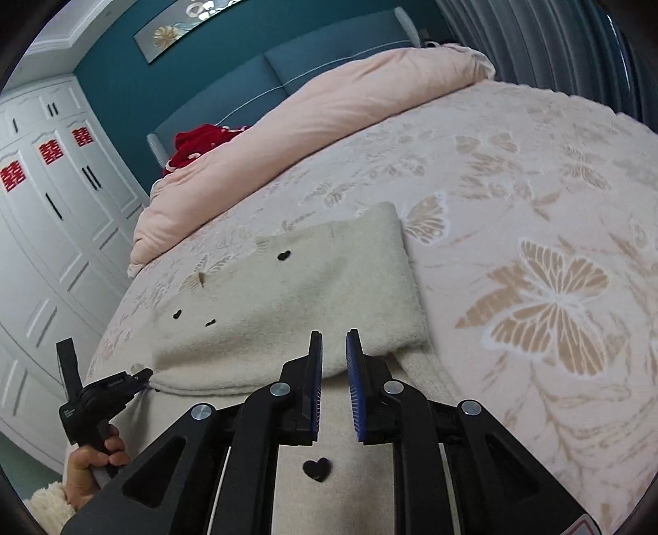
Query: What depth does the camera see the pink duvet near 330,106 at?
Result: 0.720 m
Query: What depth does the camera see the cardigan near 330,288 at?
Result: 0.238 m
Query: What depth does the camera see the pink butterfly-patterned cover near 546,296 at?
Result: 0.146 m
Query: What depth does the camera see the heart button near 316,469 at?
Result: 0.130 m
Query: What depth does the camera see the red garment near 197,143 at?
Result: 0.977 m
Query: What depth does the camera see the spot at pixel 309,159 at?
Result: 0.711 m
